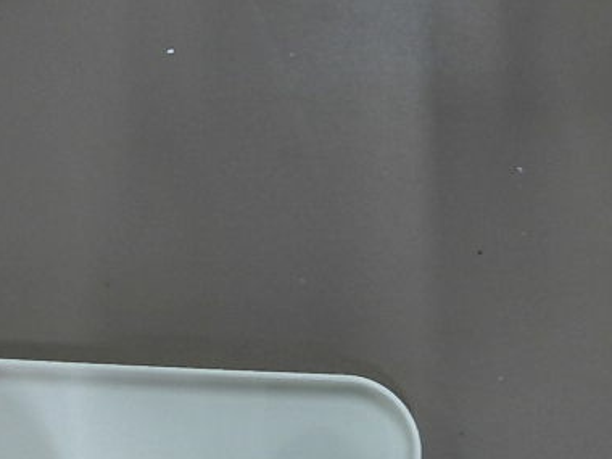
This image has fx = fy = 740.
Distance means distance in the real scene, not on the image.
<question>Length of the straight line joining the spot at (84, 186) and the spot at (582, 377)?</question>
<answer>26.0 cm</answer>
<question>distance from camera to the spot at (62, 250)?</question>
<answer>37.6 cm</answer>
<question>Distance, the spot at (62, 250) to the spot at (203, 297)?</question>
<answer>7.8 cm</answer>
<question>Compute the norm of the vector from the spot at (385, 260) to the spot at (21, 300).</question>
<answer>18.6 cm</answer>
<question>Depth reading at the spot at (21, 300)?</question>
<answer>37.5 cm</answer>
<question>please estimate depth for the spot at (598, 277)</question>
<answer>35.1 cm</answer>
